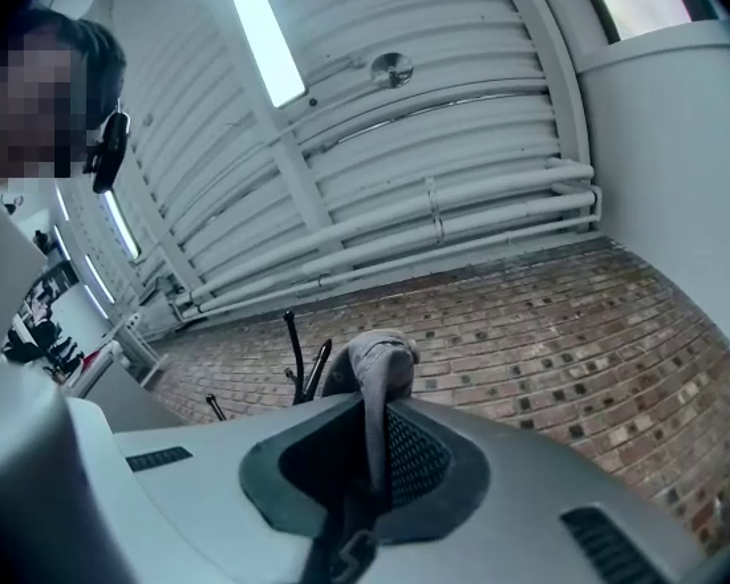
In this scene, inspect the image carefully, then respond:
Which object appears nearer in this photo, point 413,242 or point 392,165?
point 413,242

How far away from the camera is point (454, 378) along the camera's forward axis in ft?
2.029

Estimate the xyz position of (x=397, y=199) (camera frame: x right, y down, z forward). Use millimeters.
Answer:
(228, -656, 1334)

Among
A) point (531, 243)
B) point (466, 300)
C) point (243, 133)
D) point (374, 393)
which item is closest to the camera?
point (374, 393)

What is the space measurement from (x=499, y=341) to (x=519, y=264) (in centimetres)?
59.1

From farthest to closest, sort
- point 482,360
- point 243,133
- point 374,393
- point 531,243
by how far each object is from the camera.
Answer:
point 243,133 > point 531,243 > point 482,360 > point 374,393

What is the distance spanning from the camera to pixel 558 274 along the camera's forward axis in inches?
30.58

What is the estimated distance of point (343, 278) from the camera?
1.284 m

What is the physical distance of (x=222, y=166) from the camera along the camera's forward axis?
1332mm

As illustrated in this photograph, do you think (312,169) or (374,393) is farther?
(312,169)

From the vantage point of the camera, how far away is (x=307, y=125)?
1104mm

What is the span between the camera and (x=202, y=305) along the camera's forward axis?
1735 millimetres

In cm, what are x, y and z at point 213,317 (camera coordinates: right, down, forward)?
(-176.2, 30.3, 202.0)

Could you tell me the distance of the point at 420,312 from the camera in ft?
3.151

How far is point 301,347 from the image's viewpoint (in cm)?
106.1

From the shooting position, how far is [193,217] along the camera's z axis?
164.2cm

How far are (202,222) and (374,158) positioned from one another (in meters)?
1.782

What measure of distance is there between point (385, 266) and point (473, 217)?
57.2cm

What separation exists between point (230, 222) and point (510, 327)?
2.200m

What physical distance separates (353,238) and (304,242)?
40.3 cm

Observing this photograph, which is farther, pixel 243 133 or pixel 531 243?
pixel 243 133

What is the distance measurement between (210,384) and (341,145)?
5.902 feet

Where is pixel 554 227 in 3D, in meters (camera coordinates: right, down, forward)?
(1.091, -0.372, 0.858)
